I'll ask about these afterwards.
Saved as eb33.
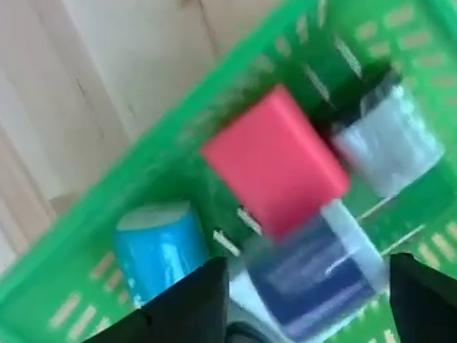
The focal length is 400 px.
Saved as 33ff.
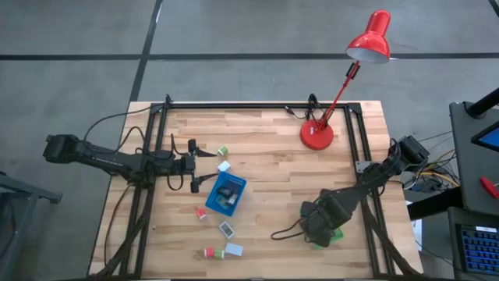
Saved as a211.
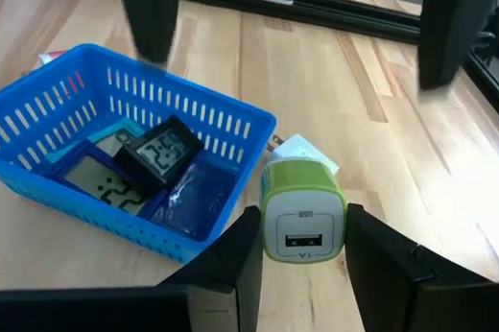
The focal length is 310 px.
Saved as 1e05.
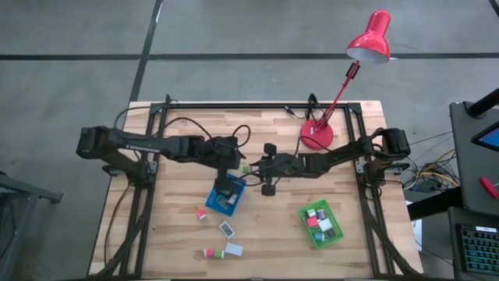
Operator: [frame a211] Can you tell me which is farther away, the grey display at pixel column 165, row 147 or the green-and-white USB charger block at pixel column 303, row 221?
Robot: The grey display
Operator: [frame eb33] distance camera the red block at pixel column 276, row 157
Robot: 116 mm
